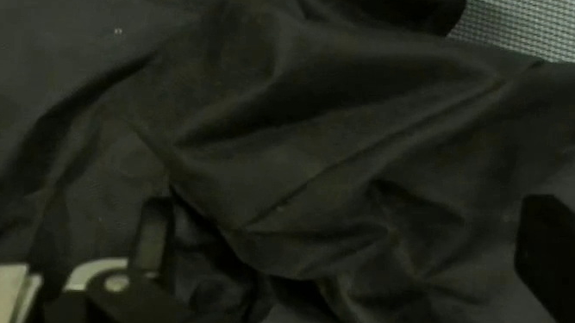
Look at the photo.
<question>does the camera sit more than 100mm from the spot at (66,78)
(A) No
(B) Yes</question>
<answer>(B)</answer>
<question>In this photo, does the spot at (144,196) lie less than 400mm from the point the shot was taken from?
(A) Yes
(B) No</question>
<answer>(A)</answer>
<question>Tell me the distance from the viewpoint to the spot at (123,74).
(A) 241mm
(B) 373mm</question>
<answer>(A)</answer>
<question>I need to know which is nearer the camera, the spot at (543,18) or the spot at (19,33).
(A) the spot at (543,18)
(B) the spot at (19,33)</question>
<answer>(B)</answer>
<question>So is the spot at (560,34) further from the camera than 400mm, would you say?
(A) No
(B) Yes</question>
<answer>(A)</answer>
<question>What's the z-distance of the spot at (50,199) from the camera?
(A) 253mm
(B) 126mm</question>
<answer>(A)</answer>
